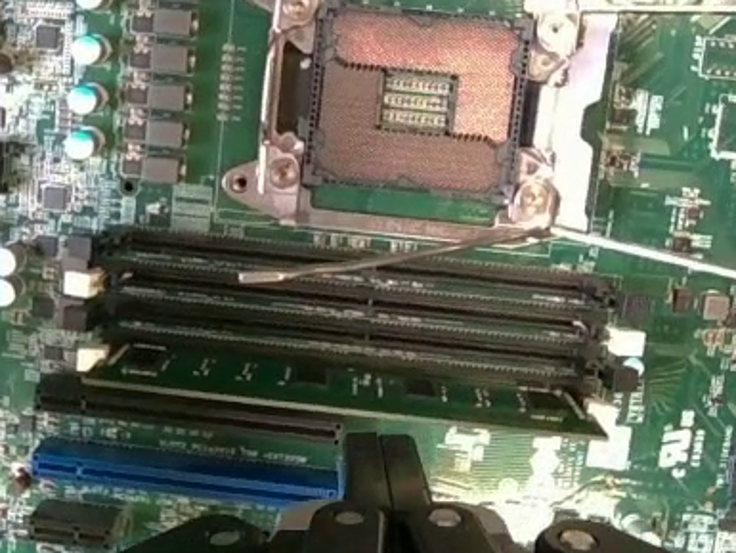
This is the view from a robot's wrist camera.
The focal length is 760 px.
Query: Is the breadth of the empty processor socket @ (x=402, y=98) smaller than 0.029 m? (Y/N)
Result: N
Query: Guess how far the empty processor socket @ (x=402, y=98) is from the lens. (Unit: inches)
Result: 8.4 in
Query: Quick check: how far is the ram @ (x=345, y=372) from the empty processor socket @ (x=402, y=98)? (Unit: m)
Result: 0.079 m
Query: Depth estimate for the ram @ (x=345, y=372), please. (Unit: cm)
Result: 21.3 cm
